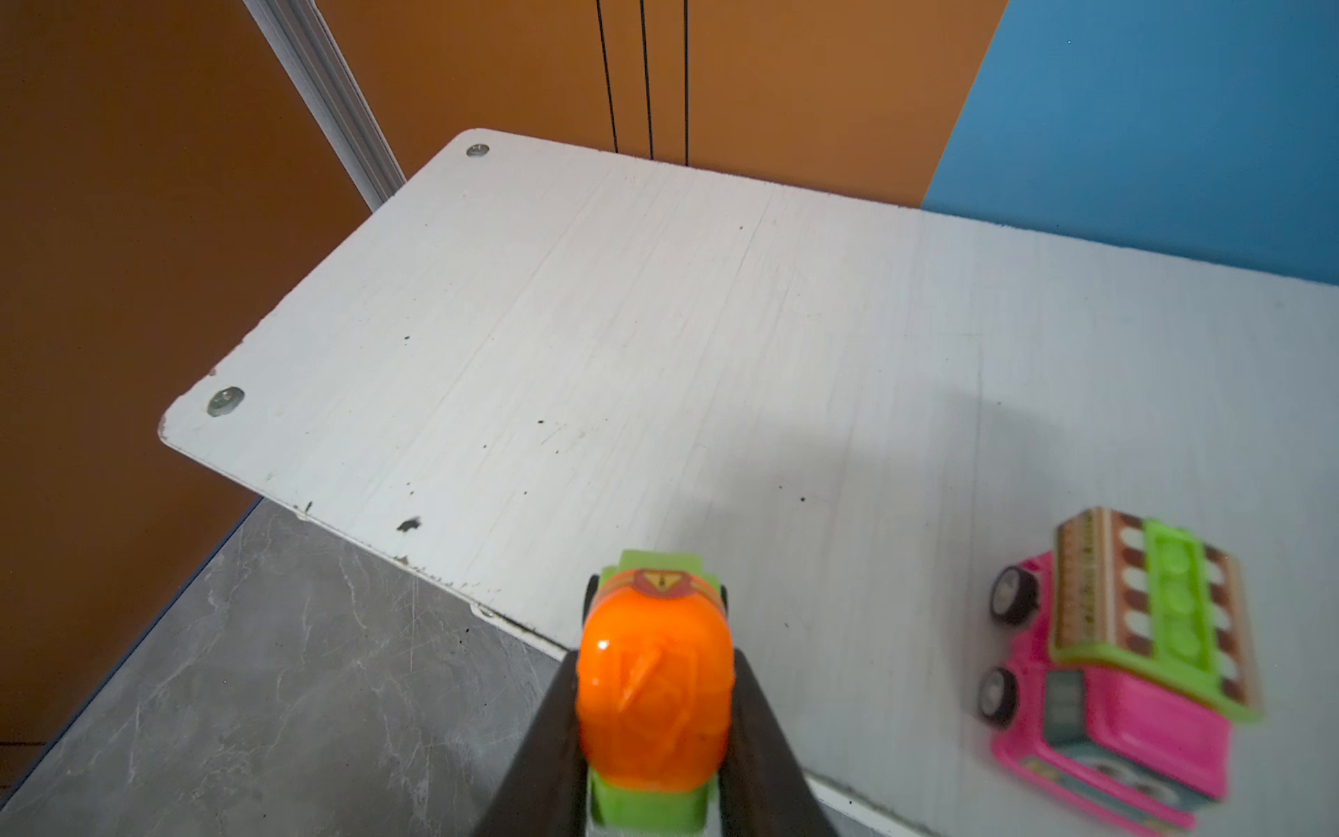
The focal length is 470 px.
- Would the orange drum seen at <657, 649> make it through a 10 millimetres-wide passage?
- no
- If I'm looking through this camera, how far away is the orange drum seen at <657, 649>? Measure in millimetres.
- approx. 64 millimetres
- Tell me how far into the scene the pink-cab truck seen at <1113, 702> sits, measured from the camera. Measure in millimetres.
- approx. 82 millimetres
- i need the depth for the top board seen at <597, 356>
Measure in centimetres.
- approx. 17.0 centimetres
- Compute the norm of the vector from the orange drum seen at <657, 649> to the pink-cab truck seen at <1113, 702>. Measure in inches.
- approx. 3.3 inches
